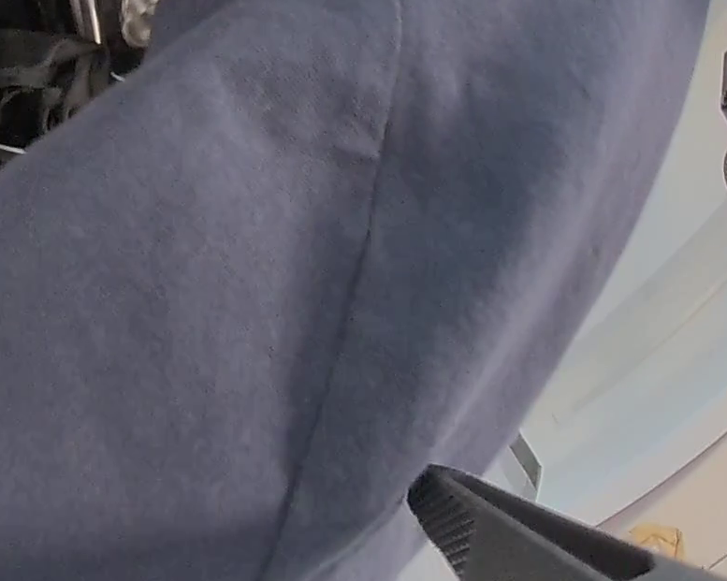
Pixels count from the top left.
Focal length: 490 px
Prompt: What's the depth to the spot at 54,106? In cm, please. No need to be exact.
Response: 27 centimeters

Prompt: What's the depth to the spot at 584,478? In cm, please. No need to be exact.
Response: 190 centimeters

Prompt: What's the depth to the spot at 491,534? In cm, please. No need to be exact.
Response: 9 centimeters

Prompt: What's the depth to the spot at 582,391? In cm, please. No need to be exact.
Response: 256 centimeters

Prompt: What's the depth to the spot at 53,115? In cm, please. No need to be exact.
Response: 28 centimeters

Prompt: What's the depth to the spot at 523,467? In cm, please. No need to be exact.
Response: 256 centimeters

